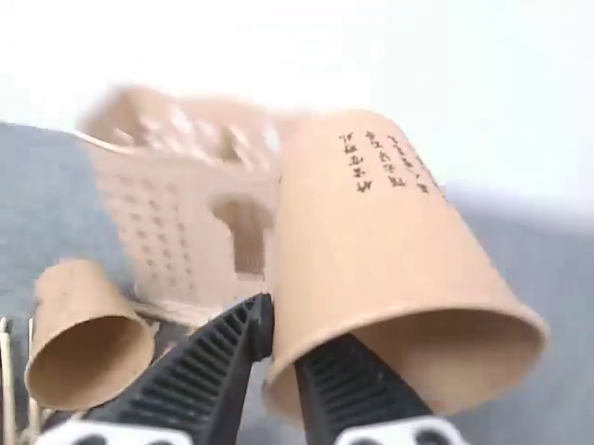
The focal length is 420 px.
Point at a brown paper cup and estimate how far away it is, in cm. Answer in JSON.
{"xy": [94, 345], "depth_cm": 30.2}
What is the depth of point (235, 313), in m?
0.12
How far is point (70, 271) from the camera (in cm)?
29.7
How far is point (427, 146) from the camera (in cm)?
45.1
